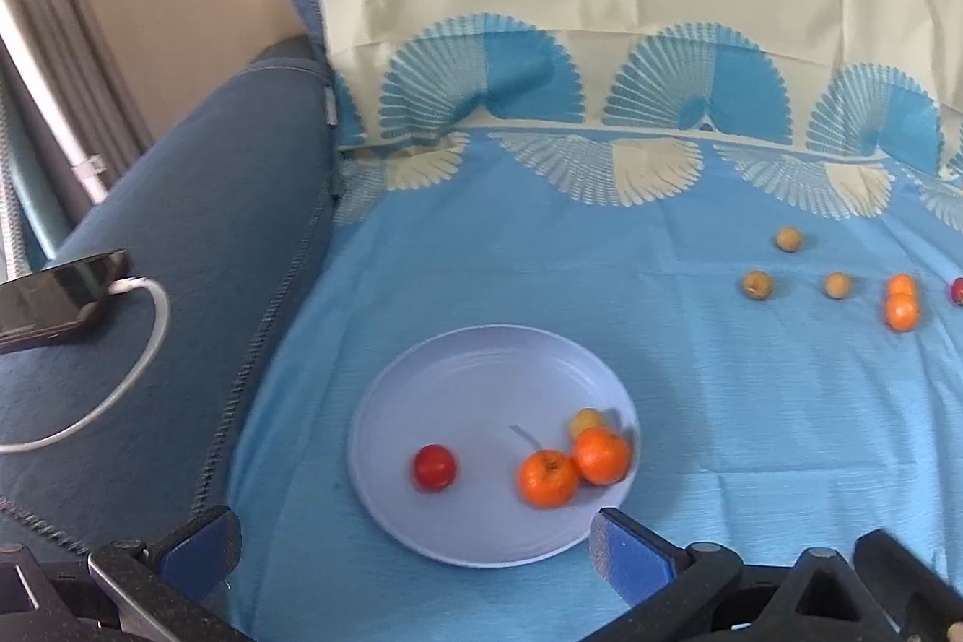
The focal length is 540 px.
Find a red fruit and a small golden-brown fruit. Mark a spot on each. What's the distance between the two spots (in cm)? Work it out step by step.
Red fruit: at (435, 468), depth ≈ 34.8 cm
Small golden-brown fruit: at (837, 285), depth ≈ 39.2 cm
Offset in the image plane ≈ 41.5 cm
Depth offset = 39.2 − 34.8 = 4.4 cm
Distance = √(offset in the image plane² + depth offset²) = √(41.5² + 4.4²) = 41.7 cm
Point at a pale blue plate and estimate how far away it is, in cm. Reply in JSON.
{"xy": [460, 390], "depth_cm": 40.4}
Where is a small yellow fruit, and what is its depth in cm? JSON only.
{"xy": [756, 282], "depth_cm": 41.2}
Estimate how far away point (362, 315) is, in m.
0.487
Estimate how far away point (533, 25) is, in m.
0.529
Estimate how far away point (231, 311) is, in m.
0.404
